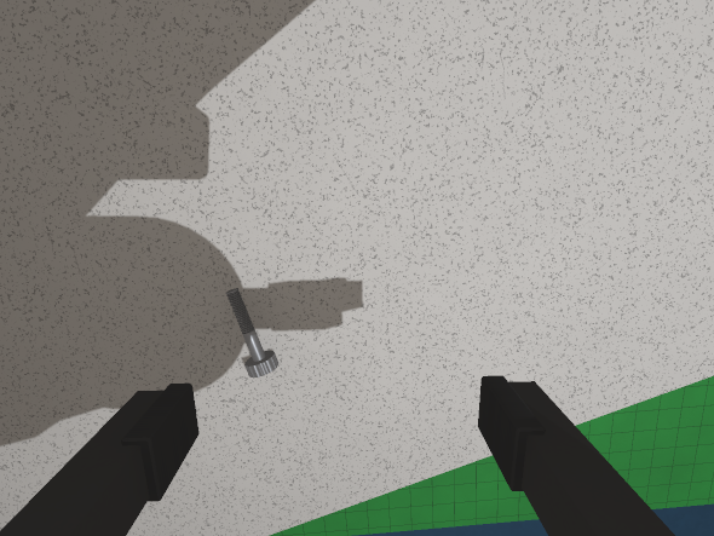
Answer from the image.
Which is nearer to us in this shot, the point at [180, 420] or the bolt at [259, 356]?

The point at [180, 420] is in front.

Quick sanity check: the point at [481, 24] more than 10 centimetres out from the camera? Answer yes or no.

yes

